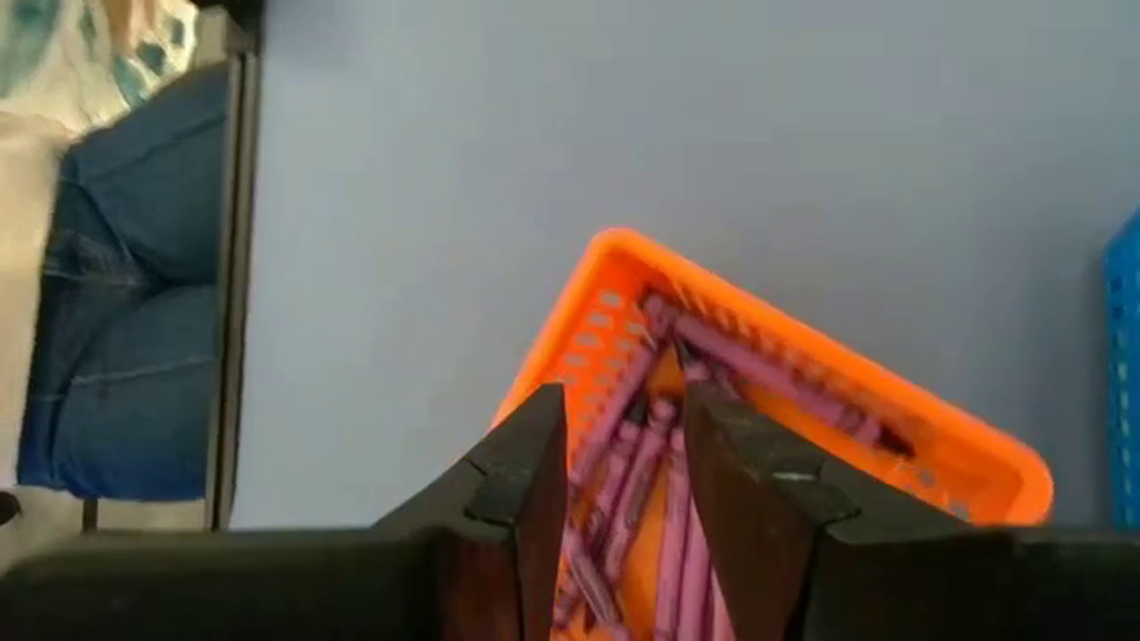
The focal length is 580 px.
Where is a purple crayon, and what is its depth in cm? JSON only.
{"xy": [663, 410], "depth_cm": 19.4}
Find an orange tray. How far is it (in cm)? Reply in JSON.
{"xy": [975, 472], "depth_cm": 13.2}
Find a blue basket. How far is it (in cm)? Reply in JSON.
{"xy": [1123, 255], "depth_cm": 14.0}
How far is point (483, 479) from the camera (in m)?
0.069
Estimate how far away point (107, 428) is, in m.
0.470
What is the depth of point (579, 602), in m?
0.206
